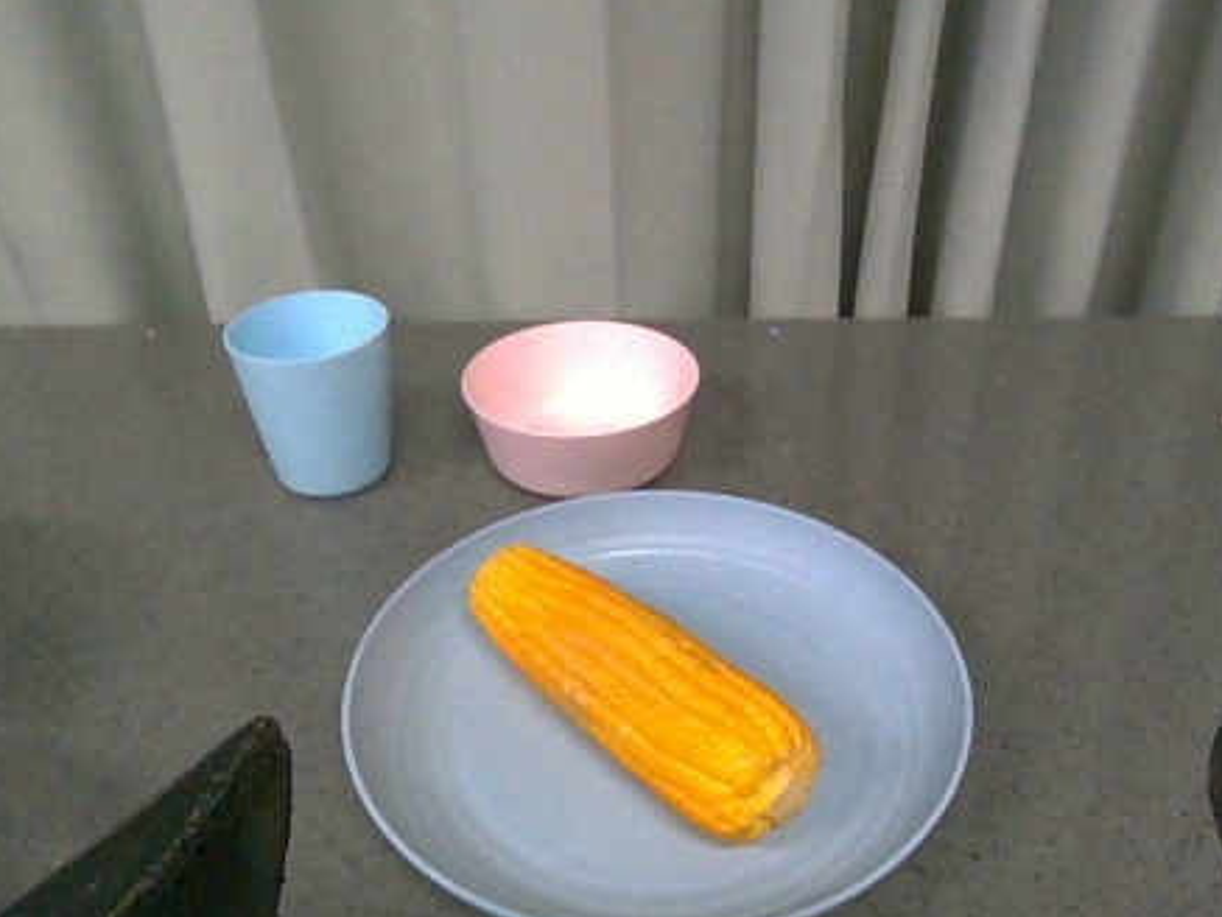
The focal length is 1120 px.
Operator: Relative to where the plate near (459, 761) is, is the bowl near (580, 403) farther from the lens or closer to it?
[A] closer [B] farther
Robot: [B]
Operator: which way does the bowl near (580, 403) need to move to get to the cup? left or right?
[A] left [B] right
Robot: [A]
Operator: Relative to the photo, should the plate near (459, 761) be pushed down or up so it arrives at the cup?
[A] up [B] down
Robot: [A]
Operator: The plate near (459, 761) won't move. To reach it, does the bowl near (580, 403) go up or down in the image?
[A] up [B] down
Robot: [B]
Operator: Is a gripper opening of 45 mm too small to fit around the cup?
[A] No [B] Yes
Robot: [B]
